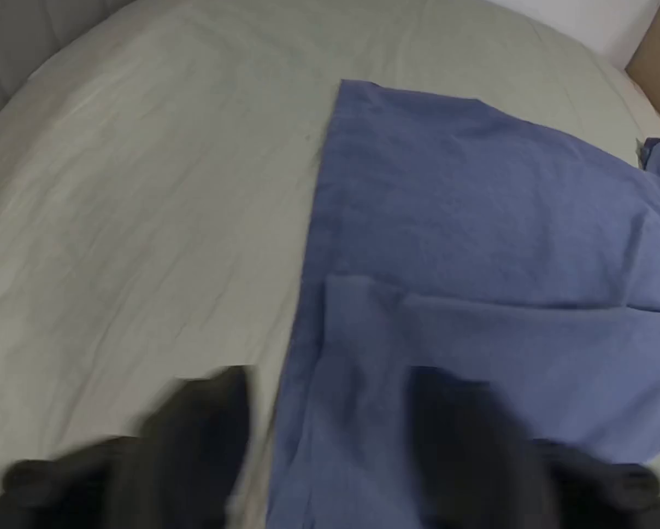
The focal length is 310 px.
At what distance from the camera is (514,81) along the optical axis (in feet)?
1.076

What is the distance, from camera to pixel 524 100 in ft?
1.001

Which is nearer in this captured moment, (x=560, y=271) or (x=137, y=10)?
(x=560, y=271)

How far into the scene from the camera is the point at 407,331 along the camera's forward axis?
0.173 metres

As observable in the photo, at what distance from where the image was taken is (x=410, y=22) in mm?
375

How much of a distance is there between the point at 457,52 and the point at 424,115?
0.201 m

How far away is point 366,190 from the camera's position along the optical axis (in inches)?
8.37

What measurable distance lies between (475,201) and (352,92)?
149 mm

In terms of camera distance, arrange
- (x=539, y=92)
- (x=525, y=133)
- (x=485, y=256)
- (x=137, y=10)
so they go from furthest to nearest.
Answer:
(x=137, y=10), (x=539, y=92), (x=525, y=133), (x=485, y=256)

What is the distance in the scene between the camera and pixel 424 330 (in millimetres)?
175

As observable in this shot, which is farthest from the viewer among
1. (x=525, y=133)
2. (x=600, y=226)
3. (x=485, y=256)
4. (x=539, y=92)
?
(x=539, y=92)

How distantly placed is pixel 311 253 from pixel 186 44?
333 mm

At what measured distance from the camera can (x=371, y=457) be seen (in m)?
0.141

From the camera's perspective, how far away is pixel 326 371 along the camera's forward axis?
0.160m

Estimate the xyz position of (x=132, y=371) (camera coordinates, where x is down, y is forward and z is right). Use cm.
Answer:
(6.3, 14.7, -11.1)

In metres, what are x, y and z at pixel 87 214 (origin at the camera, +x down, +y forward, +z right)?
(-0.033, 0.185, -0.183)

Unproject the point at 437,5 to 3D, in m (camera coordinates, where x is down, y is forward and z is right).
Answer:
(-0.507, 0.445, 0.215)

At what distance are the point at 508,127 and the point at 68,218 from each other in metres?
0.407

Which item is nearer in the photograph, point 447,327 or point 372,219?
point 447,327

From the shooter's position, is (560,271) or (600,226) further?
(600,226)

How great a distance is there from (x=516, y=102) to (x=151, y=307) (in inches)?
16.66

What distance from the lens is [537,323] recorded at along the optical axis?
181 mm

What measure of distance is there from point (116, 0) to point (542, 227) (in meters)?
0.858
